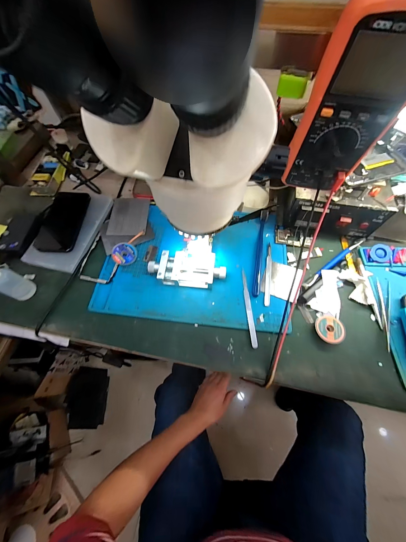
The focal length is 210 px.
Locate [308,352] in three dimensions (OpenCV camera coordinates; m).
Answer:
(0.166, 0.129, 0.336)

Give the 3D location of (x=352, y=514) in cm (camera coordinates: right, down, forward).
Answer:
(29.4, 47.9, 42.1)

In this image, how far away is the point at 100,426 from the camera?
913mm

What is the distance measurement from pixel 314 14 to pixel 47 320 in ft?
1.69

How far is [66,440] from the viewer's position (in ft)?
2.85

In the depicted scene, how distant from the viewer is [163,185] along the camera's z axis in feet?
0.62

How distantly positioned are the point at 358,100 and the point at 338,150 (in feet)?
0.18

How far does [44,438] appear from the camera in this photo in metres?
0.81

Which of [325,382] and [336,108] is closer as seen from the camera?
[336,108]

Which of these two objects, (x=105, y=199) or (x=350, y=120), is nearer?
(x=350, y=120)

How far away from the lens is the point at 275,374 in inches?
12.76

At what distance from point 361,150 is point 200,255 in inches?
10.30

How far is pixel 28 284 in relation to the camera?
38.6 centimetres

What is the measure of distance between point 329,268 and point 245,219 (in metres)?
0.18

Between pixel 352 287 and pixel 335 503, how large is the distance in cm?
43.2

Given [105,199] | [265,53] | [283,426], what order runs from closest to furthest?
[265,53] → [105,199] → [283,426]

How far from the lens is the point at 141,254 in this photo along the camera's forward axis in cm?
42.0

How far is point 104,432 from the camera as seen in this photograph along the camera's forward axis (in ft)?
2.96

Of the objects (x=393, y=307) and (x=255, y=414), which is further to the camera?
(x=255, y=414)

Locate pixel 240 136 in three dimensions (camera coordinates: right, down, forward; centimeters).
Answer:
(2.3, -8.1, 12.9)

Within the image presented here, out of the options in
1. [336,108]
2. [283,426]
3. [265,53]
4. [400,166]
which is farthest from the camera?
[283,426]

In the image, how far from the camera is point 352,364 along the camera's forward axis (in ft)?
1.07

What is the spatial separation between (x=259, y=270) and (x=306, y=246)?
0.12 m
